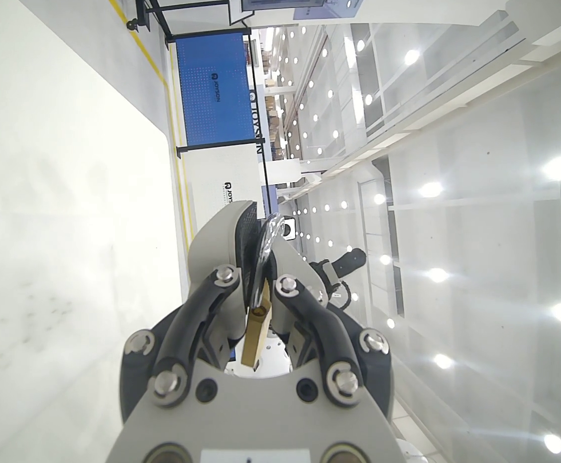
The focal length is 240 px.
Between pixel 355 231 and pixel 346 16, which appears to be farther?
pixel 355 231

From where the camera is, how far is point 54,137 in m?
0.254

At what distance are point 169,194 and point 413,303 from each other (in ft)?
17.695

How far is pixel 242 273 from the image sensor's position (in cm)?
11.0

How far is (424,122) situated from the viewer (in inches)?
165.04

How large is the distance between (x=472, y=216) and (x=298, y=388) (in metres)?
4.932

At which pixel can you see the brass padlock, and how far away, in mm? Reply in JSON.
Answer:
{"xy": [256, 333], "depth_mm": 127}

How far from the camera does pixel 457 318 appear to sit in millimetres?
4168

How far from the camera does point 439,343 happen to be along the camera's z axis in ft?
14.685

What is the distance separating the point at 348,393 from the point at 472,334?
5.310 m

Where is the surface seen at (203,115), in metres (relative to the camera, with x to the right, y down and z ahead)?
(-1.005, -1.519, 2.984)

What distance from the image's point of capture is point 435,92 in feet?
12.660

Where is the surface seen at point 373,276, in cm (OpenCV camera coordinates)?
(216.1, 103.4, 568.8)

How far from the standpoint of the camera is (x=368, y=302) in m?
5.835

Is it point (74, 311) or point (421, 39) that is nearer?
point (74, 311)

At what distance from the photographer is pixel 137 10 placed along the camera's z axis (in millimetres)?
1759

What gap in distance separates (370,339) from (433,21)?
15.560ft

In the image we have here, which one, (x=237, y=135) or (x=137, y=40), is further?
(x=237, y=135)
